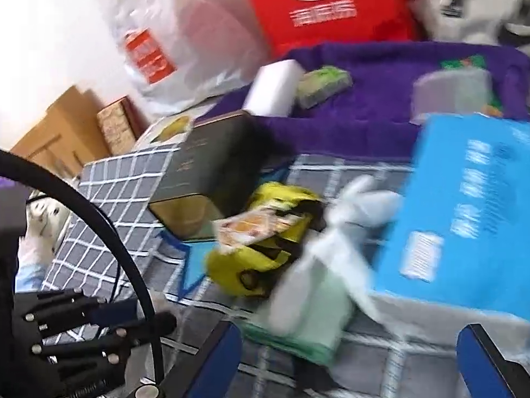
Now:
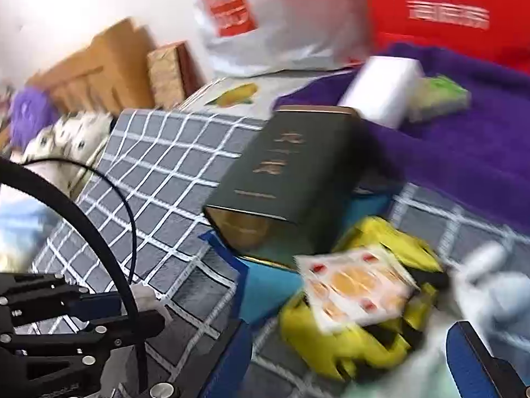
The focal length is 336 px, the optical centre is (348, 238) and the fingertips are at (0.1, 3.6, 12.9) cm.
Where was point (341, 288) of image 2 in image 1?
[239, 229]
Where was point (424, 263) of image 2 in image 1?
[297, 198]
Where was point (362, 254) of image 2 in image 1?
[259, 208]
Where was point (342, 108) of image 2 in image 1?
[237, 112]
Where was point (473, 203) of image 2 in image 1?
[349, 153]
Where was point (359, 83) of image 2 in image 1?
[254, 90]
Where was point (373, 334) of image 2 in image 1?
[258, 250]
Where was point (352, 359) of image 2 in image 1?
[247, 271]
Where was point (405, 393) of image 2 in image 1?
[294, 292]
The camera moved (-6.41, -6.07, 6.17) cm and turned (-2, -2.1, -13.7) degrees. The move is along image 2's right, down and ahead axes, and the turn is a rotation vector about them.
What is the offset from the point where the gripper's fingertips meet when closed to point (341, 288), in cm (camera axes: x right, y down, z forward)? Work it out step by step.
Same point in image 1: (239, 229)
Lens distortion: small
With the camera's turn undone = (239, 229) rotated by (2, 2.1, 13.7) degrees = (259, 194)
Shift in y = 194 - 288 = -94 px
Pixels from centre = 194 - 238 = -44 px
Depth = (focal length * move down - pixels from centre * move ahead) / shift = (336 * (-6.07) - (-44) * 6.17) / (-94) = (-2039.52 - (-271.48)) / (-94) = -1768.04 / (-94) = 18.8 cm
Right of the camera = (x - centre x) * depth / focal length = (341 - 348) * 18.8 / 336 = -0.4 cm
Down from the camera = (y - centre y) * depth / focal length = (288 - 238) * 18.8 / 336 = 2.8 cm
Offset = (right, down, depth) - fingertips = (-0.4, 2.8, 18.8) - (0.1, 3.6, 12.9) = (-0.5, -0.8, 5.9) cm
If I closed now, would that point be between the fingertips? no
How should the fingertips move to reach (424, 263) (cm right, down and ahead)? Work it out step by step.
Same point in image 1: (297, 198)
Lens distortion: small
With the camera's turn undone = (297, 198) rotated by (2, 2.1, 13.7) degrees = (321, 177)
Shift in x = 321 - 424 = -103 px
Pixels from centre = 321 - 348 = -27 px
Depth = (focal length * move right - pixels from centre * move ahead) / shift = (336 * (-6.41) - (-27) * 6.17) / (-103) = (-2153.76 - (-166.59)) / (-103) = -1987.17 / (-103) = 19.3 cm
Right of the camera = (x - centre x) * depth / focal length = (424 - 348) * 19.3 / 336 = 4.4 cm
Down from the camera = (y - centre y) * depth / focal length = (263 - 238) * 19.3 / 336 = 1.4 cm
Offset = (right, down, depth) - fingertips = (4.4, 1.4, 19.3) - (0.1, 3.6, 12.9) = (4.3, -2.2, 6.4) cm
If I closed now, would that point be between the fingertips? no
